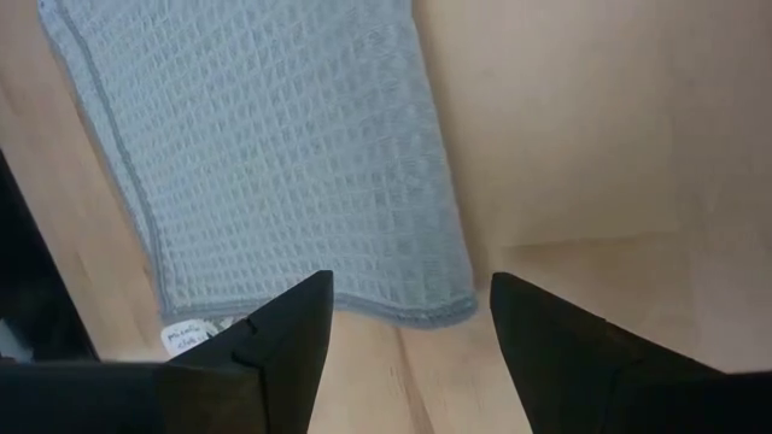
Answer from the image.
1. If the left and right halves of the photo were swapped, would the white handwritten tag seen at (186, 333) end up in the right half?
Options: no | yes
yes
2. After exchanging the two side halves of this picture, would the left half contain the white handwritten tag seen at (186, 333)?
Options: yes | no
no
